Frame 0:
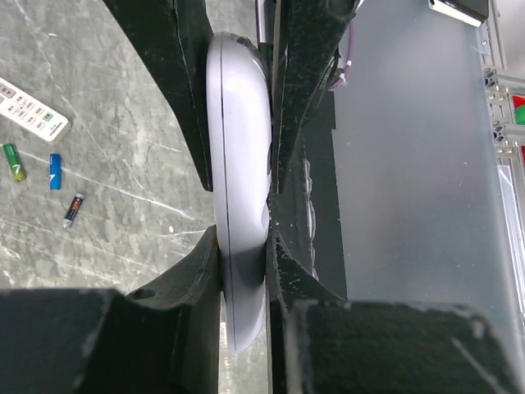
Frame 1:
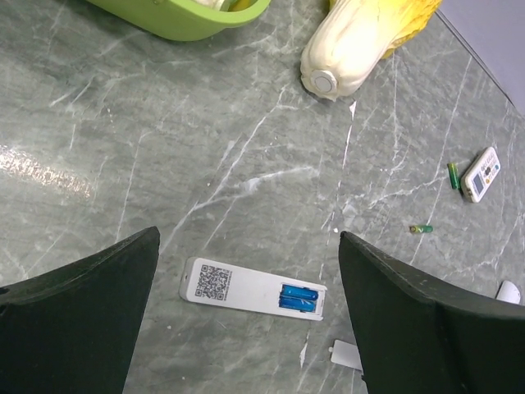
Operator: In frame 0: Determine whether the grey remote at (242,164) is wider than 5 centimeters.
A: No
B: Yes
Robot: A
